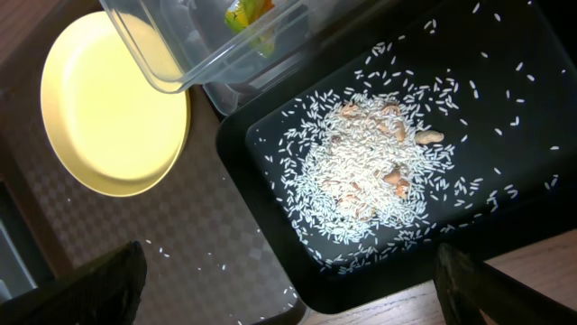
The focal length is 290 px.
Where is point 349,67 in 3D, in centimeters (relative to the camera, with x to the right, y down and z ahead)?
(5.3, -7.9, 24.6)

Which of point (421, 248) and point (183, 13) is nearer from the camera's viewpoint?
point (421, 248)

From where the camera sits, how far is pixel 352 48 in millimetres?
238

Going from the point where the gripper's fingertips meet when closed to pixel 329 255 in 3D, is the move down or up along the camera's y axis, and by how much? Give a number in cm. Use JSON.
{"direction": "down", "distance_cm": 5.3}

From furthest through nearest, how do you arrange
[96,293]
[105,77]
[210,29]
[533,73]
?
[105,77] > [210,29] > [533,73] > [96,293]

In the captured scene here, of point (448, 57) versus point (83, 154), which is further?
point (83, 154)

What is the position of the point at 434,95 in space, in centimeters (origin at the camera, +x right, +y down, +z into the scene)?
(11.7, -5.2, 23.1)

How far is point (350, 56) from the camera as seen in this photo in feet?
0.794

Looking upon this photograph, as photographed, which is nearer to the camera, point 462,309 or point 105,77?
point 462,309

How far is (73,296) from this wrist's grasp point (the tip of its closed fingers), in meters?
0.056

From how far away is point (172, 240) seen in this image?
320mm

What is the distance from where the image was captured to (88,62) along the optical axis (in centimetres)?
31.5

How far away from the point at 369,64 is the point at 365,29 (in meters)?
0.028

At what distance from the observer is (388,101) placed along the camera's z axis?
0.788 ft

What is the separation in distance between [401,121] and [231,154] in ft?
0.488

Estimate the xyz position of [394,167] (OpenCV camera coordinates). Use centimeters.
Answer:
(9.1, 0.5, 24.5)

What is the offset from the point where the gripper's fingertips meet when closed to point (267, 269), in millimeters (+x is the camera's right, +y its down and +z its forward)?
(-18, 73, 198)

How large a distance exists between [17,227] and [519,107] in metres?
0.541

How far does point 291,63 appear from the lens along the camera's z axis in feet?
0.834

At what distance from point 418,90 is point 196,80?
0.557 ft

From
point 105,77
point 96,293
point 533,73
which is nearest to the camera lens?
point 96,293

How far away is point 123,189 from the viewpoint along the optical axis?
1.031ft

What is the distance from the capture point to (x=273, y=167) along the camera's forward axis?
277mm

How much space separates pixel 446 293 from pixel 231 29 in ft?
0.848

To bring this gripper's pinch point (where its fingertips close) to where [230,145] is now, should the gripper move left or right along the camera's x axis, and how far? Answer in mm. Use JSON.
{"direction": "left", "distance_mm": 50}

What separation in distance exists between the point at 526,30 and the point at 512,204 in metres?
0.129

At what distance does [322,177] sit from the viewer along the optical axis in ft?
0.866
